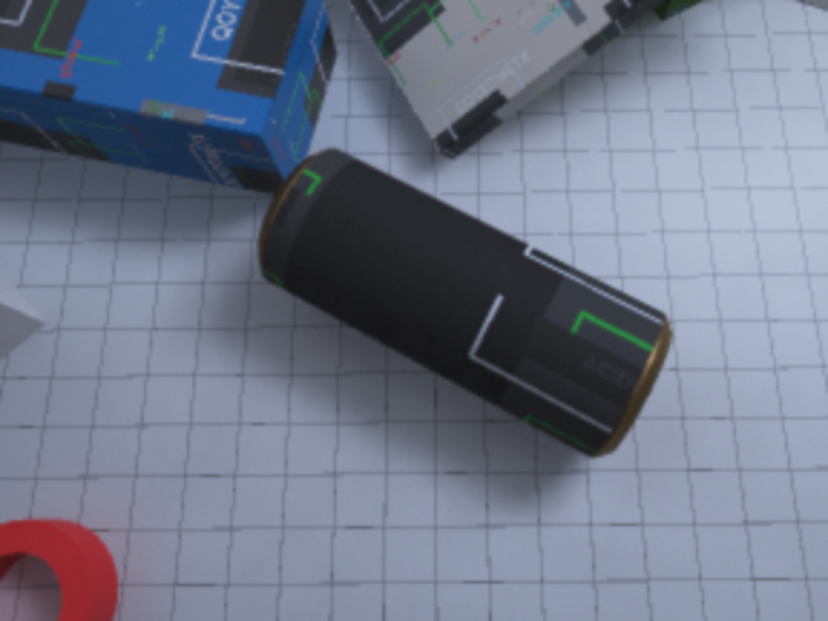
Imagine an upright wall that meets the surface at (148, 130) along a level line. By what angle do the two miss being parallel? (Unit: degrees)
0 degrees
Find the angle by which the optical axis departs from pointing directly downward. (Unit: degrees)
14 degrees
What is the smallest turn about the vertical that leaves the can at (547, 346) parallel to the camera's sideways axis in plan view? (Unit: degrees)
29 degrees
